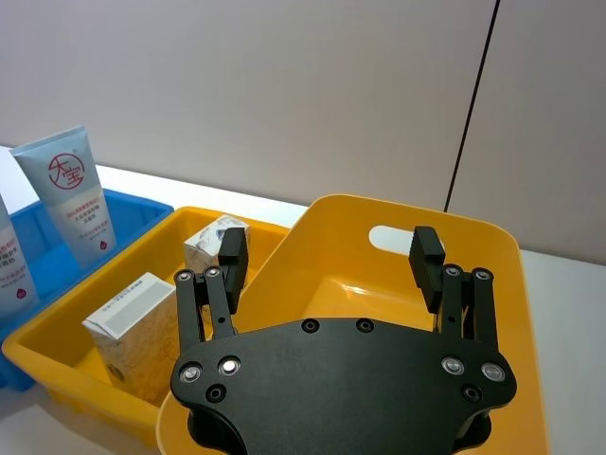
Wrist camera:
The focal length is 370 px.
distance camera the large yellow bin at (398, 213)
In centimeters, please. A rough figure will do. About 39 centimetres.
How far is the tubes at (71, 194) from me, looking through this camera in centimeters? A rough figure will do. About 40 centimetres.
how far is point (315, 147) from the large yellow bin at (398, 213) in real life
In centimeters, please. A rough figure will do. About 20 centimetres.
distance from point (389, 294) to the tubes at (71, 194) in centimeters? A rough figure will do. About 37 centimetres.
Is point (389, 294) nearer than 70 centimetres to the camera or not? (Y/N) Y.
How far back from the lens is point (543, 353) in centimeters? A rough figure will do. About 38 centimetres.
